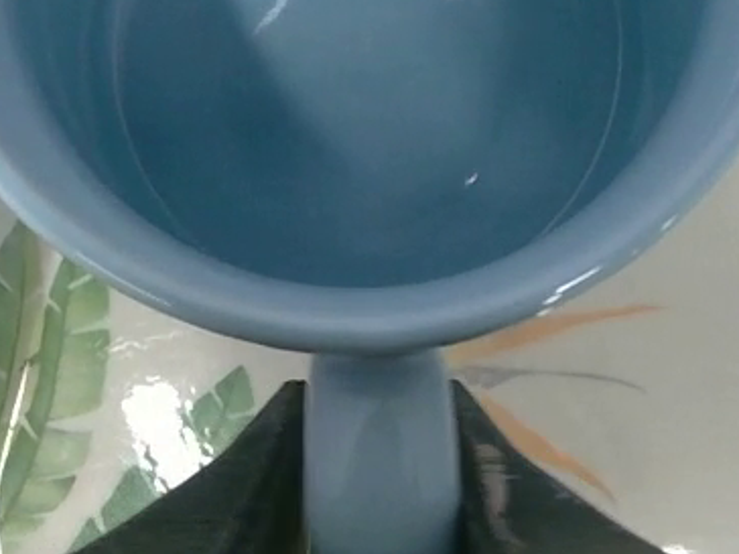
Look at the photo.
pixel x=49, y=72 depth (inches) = 5
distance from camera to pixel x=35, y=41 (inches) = 5
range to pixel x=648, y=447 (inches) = 7
